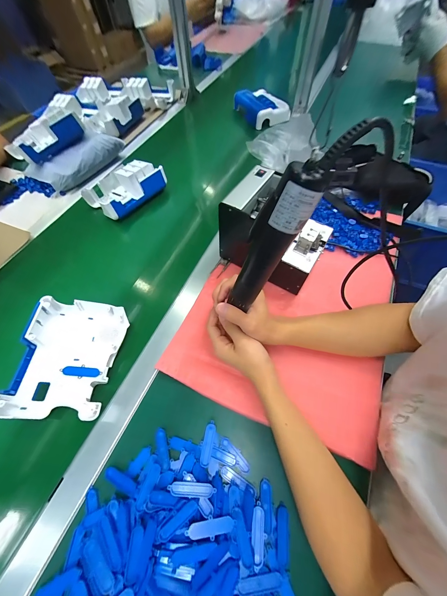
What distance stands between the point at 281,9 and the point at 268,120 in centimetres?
100.9

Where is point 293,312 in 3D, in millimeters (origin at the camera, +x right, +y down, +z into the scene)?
(133, 28, 431)

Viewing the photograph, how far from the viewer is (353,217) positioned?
51.8cm

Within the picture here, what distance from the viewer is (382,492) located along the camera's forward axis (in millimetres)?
317

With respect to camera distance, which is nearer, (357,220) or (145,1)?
(357,220)

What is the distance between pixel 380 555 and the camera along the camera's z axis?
22.5 centimetres

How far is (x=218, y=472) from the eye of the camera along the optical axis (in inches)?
12.38

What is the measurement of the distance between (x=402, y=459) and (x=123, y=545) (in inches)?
13.16

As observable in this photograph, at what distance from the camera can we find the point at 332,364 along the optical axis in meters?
0.38

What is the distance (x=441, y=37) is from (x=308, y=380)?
1.35 metres

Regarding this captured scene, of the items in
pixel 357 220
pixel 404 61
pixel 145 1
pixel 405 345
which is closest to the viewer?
pixel 405 345

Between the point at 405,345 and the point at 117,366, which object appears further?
the point at 117,366

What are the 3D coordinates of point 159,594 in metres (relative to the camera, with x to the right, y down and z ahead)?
(-0.070, 0.324, 0.249)

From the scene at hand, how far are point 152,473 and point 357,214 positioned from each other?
622 mm

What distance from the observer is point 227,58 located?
1.11 metres

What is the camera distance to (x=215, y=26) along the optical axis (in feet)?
4.09

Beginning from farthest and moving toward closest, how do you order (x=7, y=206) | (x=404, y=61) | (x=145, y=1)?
(x=145, y=1), (x=404, y=61), (x=7, y=206)

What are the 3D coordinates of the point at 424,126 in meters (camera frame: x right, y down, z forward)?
(0.851, -0.726, 0.967)

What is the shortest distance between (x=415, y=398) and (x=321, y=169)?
1.022 ft

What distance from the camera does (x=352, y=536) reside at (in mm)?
239

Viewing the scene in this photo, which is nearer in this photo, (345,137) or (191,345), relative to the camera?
(345,137)

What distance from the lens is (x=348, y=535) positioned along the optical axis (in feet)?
0.79

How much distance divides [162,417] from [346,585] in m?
0.27
